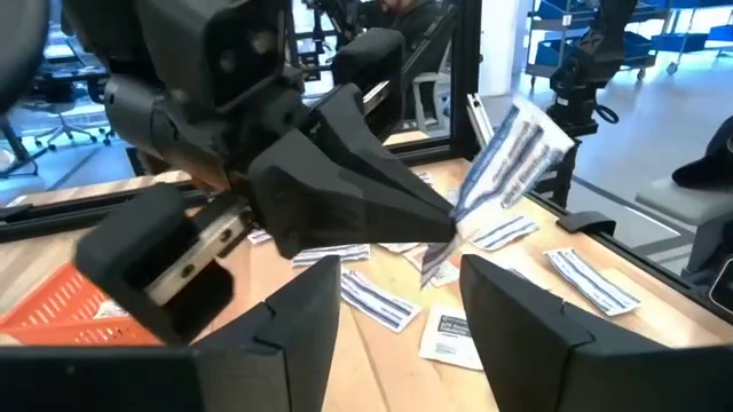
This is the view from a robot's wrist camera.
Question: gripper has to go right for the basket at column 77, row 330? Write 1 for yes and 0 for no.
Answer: 0

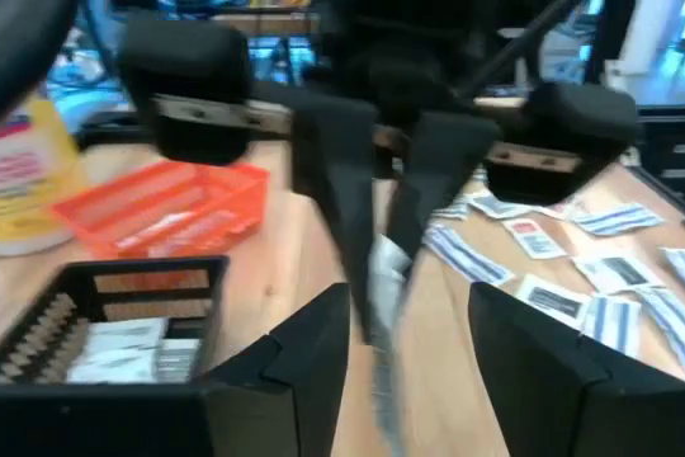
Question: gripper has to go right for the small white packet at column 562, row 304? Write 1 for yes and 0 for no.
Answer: 1

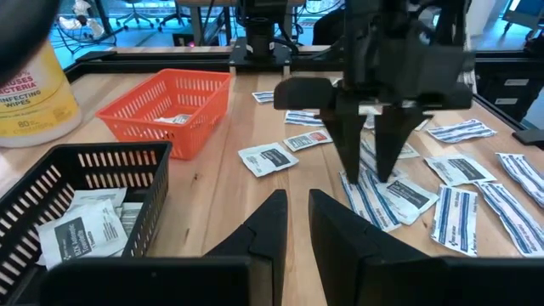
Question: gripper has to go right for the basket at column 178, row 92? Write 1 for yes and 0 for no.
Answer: 0

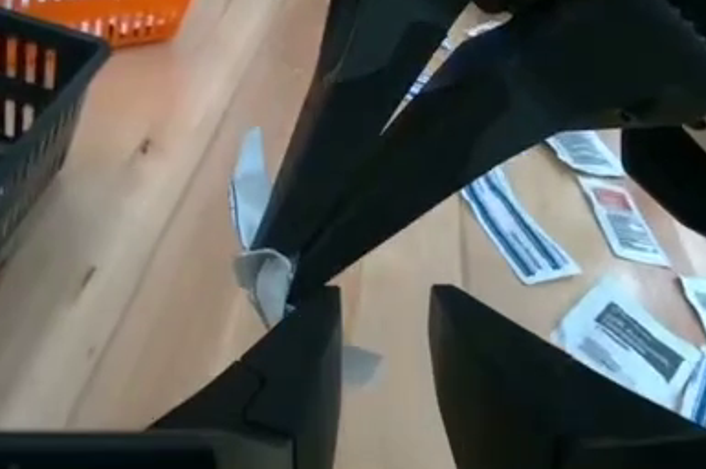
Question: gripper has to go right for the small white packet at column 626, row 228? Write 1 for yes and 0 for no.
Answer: 1

